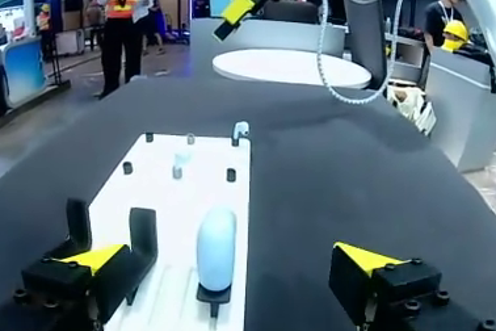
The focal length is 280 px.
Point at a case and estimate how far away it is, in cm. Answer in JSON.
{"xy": [215, 247], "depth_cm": 14.9}
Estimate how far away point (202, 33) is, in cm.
136.5
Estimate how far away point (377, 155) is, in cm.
36.1
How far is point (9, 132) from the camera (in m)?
1.998
